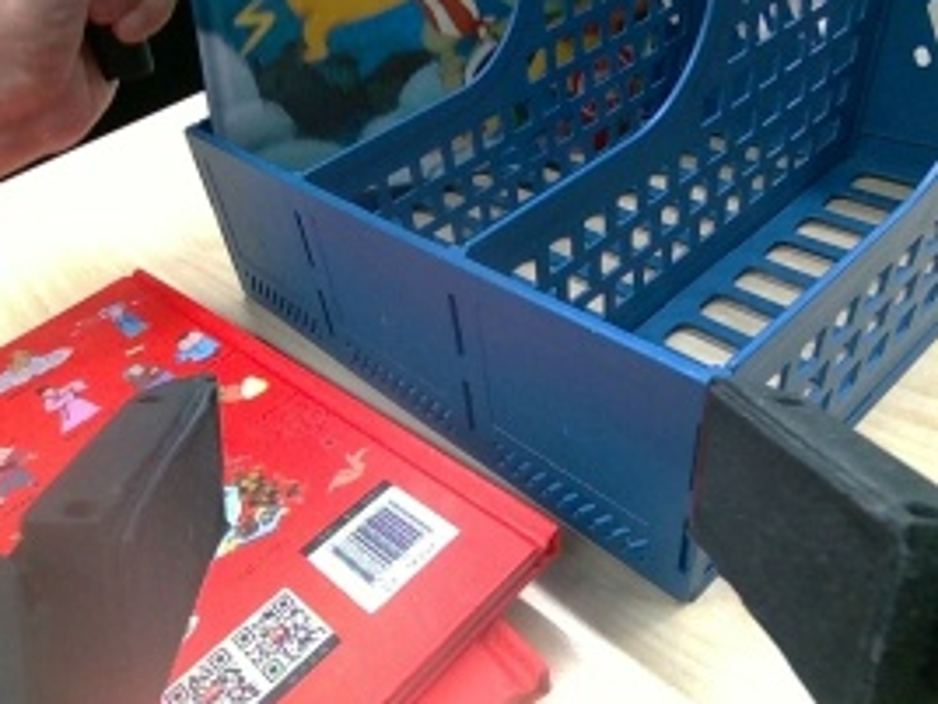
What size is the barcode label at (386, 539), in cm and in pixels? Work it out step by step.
Physical span ~ 3.2 cm
Endpoints: (341, 585), (421, 506)
Apparent span = sqrt((421 - 341)**2 + (585 - 506)**2) = 112 px
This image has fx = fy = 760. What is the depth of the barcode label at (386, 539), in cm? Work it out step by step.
Depth = focal length * physical span / apparent span = 760 * 3.2 / 112 = 21.7 cm
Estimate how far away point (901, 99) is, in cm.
33.3
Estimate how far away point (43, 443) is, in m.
0.274
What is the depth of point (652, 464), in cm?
19.3
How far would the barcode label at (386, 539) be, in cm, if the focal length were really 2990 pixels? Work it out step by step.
Depth = focal length * physical span / apparent span = 2990 * 3.2 / 112 = 85.4 cm
